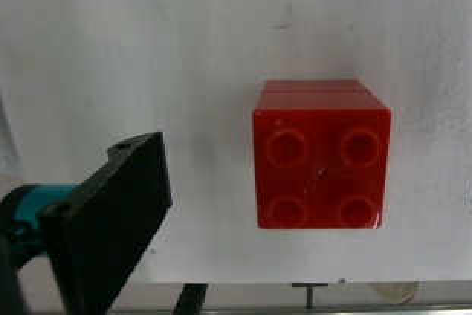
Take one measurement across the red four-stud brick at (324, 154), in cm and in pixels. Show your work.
Physical span ≈ 3.2 cm
Edges: (254, 154), (387, 154)
Span in pixels = 387 - 254 = 133 px
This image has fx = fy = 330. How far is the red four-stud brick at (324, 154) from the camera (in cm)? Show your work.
Depth = focal length × physical span / span in pixels = 330 × 3.2 / 133 = 7.9 cm
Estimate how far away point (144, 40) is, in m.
0.11
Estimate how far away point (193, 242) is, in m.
0.13
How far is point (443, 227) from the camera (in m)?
0.14
